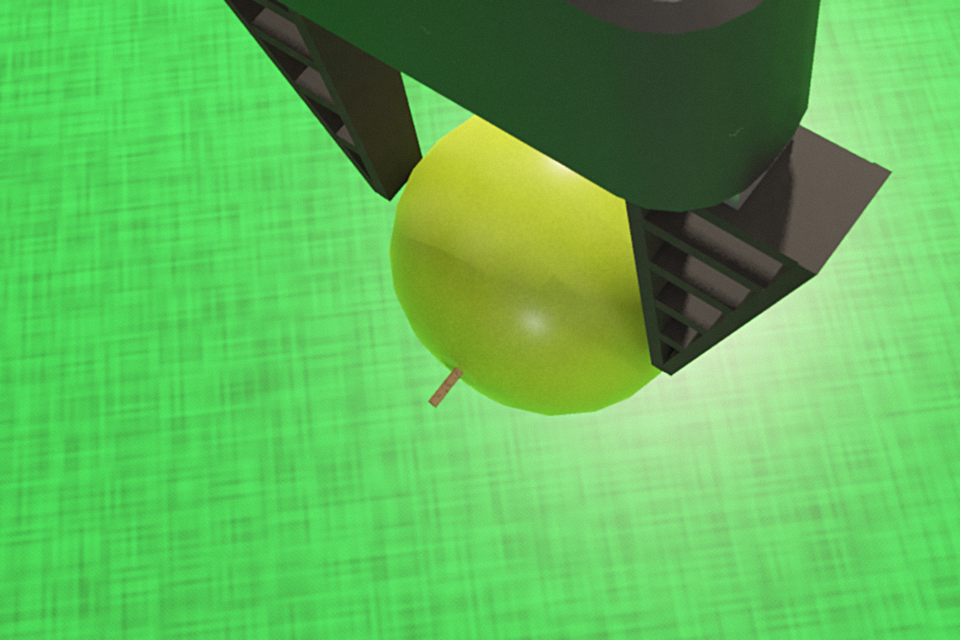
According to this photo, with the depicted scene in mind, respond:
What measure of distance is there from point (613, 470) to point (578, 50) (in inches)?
12.83

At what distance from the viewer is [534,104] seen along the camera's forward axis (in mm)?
215

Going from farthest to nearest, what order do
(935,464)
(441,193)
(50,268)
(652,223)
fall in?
(50,268) → (935,464) → (441,193) → (652,223)

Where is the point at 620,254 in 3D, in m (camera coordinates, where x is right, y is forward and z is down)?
(0.030, 0.307, -0.014)

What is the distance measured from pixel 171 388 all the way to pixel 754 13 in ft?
1.24

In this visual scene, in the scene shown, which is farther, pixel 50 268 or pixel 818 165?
pixel 50 268

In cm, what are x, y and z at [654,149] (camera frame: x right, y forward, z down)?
(2.5, 20.5, -2.4)

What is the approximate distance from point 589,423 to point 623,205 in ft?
0.70

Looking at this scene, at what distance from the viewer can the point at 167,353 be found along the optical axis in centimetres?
53.0

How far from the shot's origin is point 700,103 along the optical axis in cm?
19.4

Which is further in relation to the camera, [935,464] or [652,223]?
[935,464]

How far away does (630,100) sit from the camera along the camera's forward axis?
19.6 centimetres

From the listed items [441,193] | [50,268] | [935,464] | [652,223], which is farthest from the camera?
[50,268]

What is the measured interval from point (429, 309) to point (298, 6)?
0.10 metres

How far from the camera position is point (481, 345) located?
0.32 meters

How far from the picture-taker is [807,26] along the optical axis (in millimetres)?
199

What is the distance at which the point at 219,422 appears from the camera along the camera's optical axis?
51.6 centimetres

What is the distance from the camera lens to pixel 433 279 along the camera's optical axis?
0.32 metres

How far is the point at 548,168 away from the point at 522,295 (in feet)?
0.09

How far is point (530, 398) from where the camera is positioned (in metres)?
0.33

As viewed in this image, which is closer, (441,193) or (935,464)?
(441,193)

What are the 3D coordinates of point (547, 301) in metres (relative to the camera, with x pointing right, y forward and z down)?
(0.014, 0.307, -0.004)
